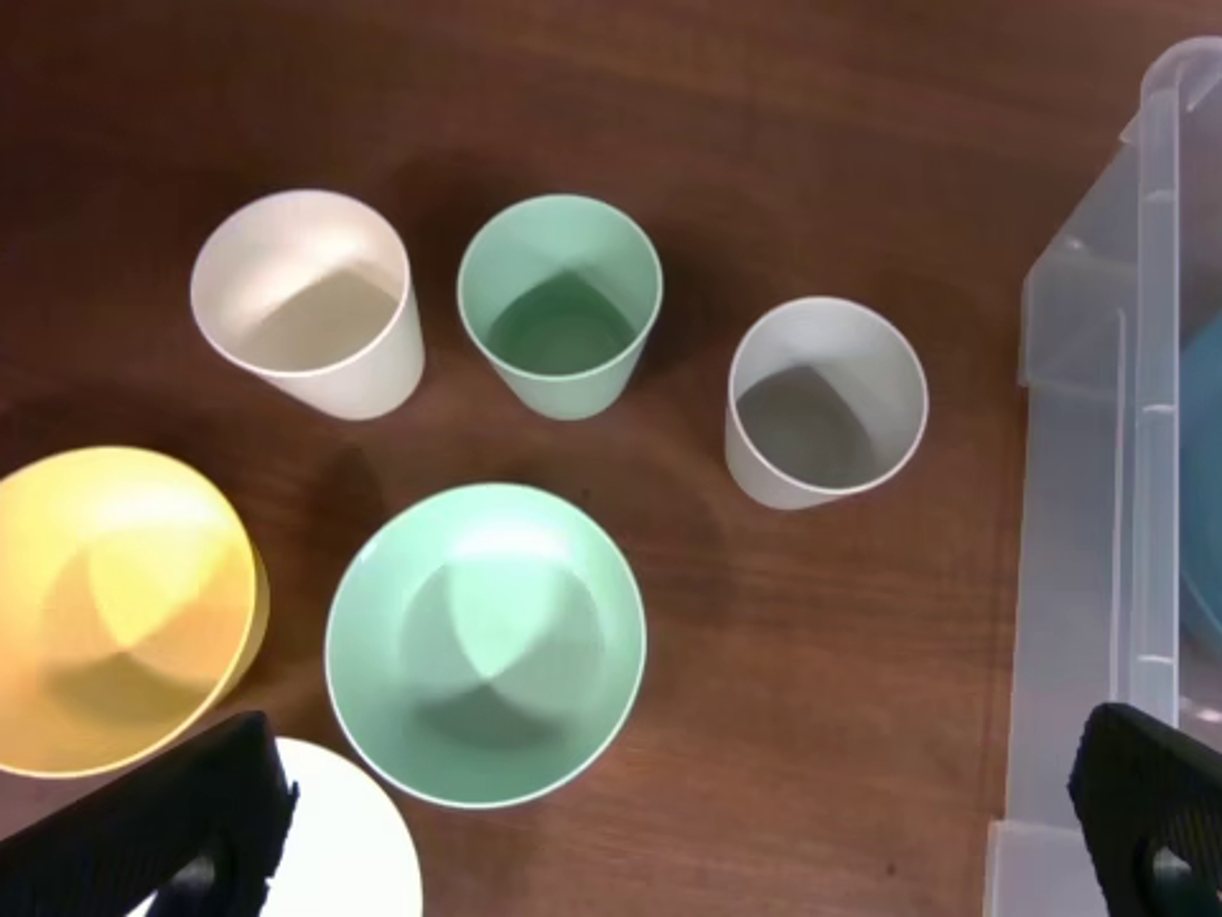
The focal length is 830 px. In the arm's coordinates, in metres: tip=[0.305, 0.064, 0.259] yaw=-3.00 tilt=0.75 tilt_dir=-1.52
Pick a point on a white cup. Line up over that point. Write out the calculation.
White cup: pixel (826, 380)
Going straight down, the gripper lands at: (633, 720)
Offset right in the image ≈ 0.082 m
Offset up in the image ≈ 0.148 m
Image right, in the arm's axes = (cos(yaw), sin(yaw)) = (cos(-3.00), sin(-3.00)) = (-0.990, -0.141)
Image up, in the arm's axes = (-sin(yaw), cos(yaw)) = (0.141, -0.990)
Move = offset right × image right + offset up × image up = 0.082 × (-0.990, -0.141) + 0.148 × (0.141, -0.990) = (-0.060, -0.158) m
New position = tip + move = (0.305, 0.064) + (-0.060, -0.158) = (0.245, -0.094) m
Length of the move = √((-0.060)² + (-0.158)²) = 0.169 m
Lined up before the move (within 0.02 m)? 0.169 ≥ 0.02, so no
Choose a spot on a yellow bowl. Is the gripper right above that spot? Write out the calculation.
Yellow bowl: pixel (90, 599)
Going straight down, the gripper lands at: (633, 720)
Offset right in the image ≈ -0.231 m
Offset up in the image ≈ 0.046 m
Image right, in the arm's axes = (cos(yaw), sin(yaw)) = (cos(-3.00), sin(-3.00)) = (-0.990, -0.141)
Image up, in the arm's axes = (-sin(yaw), cos(yaw)) = (0.141, -0.990)
Move = offset right × image right + offset up × image up = -0.231 × (-0.990, -0.141) + 0.046 × (0.141, -0.990) = (0.235, -0.013) m
New position = tip + move = (0.305, 0.064) + (0.235, -0.013) = (0.540, 0.051) m
Length of the move = √(0.235² + (-0.013)²) = 0.235 m
Lined up (within 0.02 m)? 0.235 ≥ 0.02, so no
